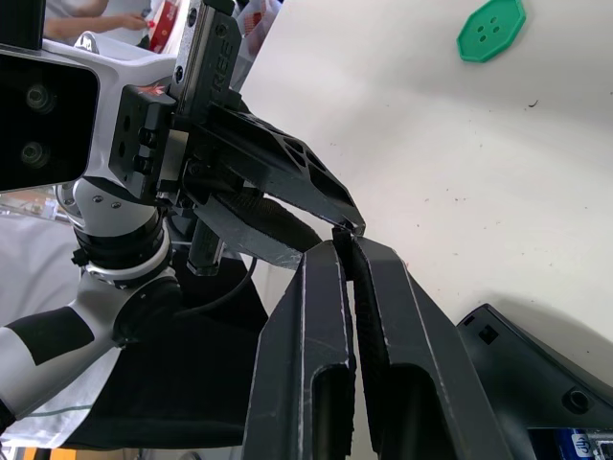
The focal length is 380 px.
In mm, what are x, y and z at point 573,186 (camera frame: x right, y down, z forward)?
(140, -21, 192)

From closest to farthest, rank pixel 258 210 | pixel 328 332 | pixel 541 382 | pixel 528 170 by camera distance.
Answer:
pixel 328 332 → pixel 258 210 → pixel 541 382 → pixel 528 170

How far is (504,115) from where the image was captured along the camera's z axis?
0.235 metres

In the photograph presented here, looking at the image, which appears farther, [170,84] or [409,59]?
[409,59]

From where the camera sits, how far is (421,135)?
0.283 m

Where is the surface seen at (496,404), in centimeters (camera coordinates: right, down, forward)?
(8.8, 8.1, 16.9)

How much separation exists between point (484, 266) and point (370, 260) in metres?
0.166

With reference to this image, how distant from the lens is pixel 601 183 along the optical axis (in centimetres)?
18.3

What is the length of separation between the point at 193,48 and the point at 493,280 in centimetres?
19.1

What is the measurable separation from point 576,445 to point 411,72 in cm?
27.3

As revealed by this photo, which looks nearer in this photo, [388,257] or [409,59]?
[388,257]

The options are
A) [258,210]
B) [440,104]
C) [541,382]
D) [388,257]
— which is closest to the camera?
[388,257]

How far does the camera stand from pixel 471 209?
0.235m

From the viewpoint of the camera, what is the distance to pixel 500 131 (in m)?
0.234

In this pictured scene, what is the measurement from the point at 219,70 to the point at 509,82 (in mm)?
197

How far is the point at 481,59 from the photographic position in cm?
25.5

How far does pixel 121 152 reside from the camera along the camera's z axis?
0.140 m

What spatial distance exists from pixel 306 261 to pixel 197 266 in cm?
10.5

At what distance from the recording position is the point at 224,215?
0.427 feet

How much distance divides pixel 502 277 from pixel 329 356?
0.184 m

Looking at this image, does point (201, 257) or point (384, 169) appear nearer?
point (201, 257)

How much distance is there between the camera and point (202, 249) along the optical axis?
16.7 centimetres

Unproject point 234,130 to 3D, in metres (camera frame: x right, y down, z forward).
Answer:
(-0.024, -0.033, 0.130)
